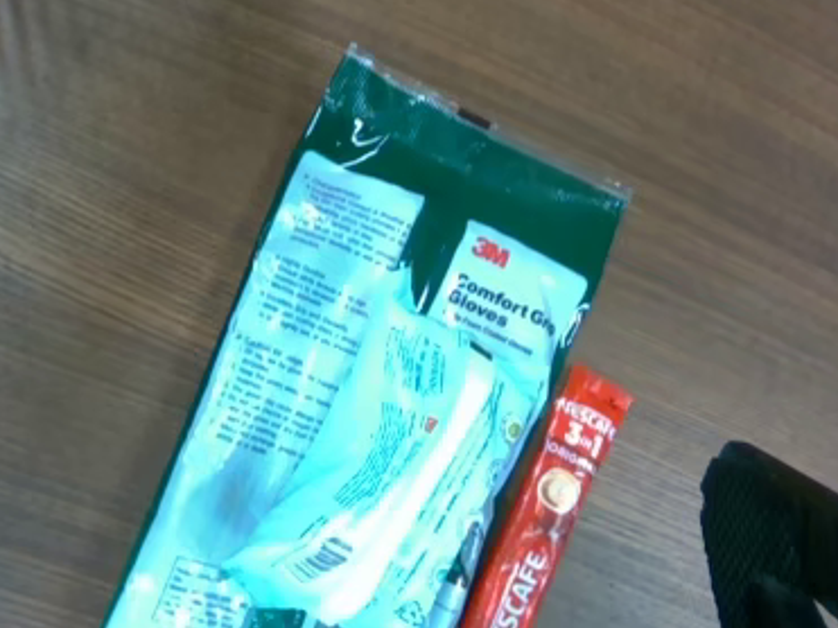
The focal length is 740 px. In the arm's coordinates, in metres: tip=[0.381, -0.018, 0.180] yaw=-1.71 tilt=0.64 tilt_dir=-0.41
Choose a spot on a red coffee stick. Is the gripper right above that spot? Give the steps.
Red coffee stick: pixel (588, 410)
Going straight down, the gripper lands at: (223, 396)
Error right in the image ≈ 0.150 m
Error up in the image ≈ -0.006 m
Image right, in the arm's axes = (cos(yaw), sin(yaw)) = (cos(-1.71), sin(-1.71)) = (-0.139, -0.990)
Image up, in the arm's axes = (-sin(yaw), cos(yaw)) = (0.990, -0.139)
Move = error right · image right + error up · image up = 0.150 · (-0.139, -0.990) + (-0.006) · (0.990, -0.139) = (-0.027, -0.148) m
Target = tip + move = (0.381, -0.018) + (-0.027, -0.148) = (0.354, -0.166) m
Length of the move = √((-0.027)² + (-0.148)²) = 0.150 m
Lined up (within 0.02 m)? 0.150 ≥ 0.02, so no
